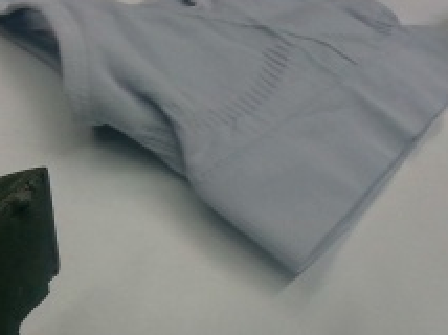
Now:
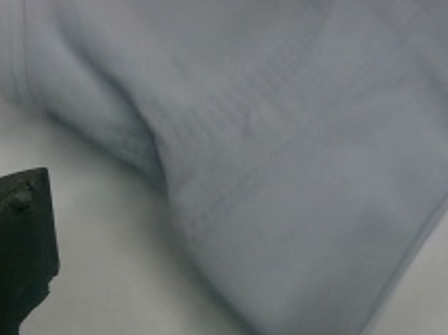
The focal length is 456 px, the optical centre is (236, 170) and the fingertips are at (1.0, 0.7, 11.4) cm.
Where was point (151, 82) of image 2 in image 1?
[171, 95]
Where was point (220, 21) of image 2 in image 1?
[212, 73]
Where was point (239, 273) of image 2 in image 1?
[234, 201]
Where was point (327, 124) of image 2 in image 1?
[290, 126]
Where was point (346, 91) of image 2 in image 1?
[302, 109]
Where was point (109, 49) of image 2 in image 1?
[142, 80]
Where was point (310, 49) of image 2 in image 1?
[275, 86]
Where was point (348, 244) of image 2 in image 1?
[311, 192]
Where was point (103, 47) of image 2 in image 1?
[138, 79]
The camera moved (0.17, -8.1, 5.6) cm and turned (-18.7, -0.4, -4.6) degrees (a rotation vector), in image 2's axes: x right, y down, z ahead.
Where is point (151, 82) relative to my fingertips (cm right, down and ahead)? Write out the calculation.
Match in image 1: (171, 95)
Lens distortion: small
Corrected for the turn = (171, 95) rotated by (18.7, 0.4, 4.6) degrees = (180, -78)
Disparity in y = -78 − 82 = -160 px
Pixels from centre = -78 − 170 = -248 px
Depth = (focal length × move down − pixels from centre × move ahead) ÷ disparity = (456 × (-8.1) − (-248) × 5.6) ÷ (-160) = (-3693.6 − (-1388.8)) ÷ (-160) = -2304.8 ÷ (-160) = 14.4 cm
Right of the camera = (x − centre x) × depth ÷ focal length = (151 − 236) × 14.4 ÷ 456 = -2.7 cm
Down from the camera = (y − centre y) × depth ÷ focal length = (82 − 170) × 14.4 ÷ 456 = -2.8 cm
Offset = (right, down, depth) − fingertips = (-2.7, -2.8, 14.4) − (1.0, 0.7, 11.4) = (-3.7, -3.5, 3.0) cm
Would the fingertips close on that exact spot? no
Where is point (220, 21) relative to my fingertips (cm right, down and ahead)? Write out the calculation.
Match in image 1: (212, 73)
Lens distortion: small
Corrected for the turn = (212, 73) rotated by (18.7, 0.4, 4.6) degrees = (228, -102)
Disparity in y = -102 − 21 = -123 px
Pixels from centre = -102 − 170 = -272 px
Depth = (focal length × move down − pixels from centre × move ahead) ÷ disparity = (456 × (-8.1) − (-272) × 5.6) ÷ (-123) = (-3693.6 − (-1523.2)) ÷ (-123) = -2170.4 ÷ (-123) = 17.6 cm
Right of the camera = (x − centre x) × depth ÷ focal length = (220 − 236) × 17.6 ÷ 456 = -0.6 cm
Down from the camera = (y − centre y) × depth ÷ focal length = (21 − 170) × 17.6 ÷ 456 = -5.8 cm
Offset = (right, down, depth) − fingertips = (-0.6, -5.8, 17.6) − (1.0, 0.7, 11.4) = (-1.6, -6.5, 6.2) cm
Would the fingertips close on that exact spot? no
